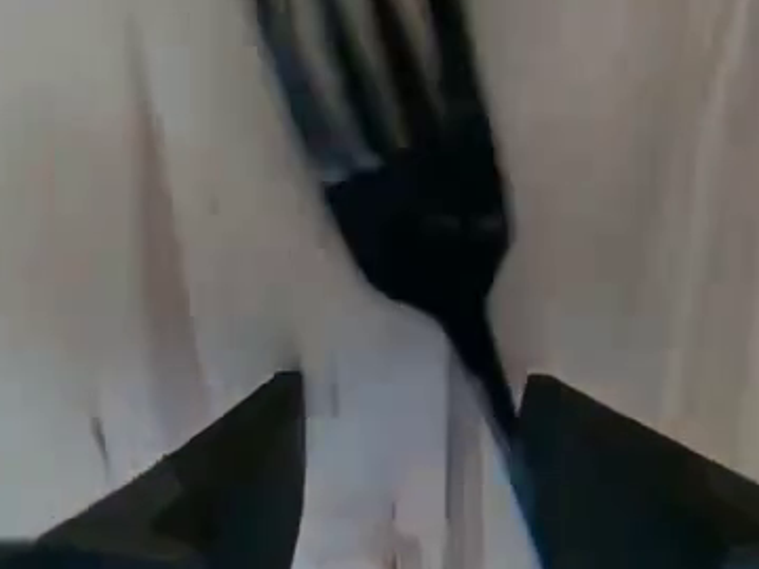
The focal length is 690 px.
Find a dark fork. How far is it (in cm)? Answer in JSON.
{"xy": [412, 184], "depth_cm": 9.9}
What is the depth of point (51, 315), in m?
0.100
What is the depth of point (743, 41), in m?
0.096
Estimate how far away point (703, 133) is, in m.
0.100
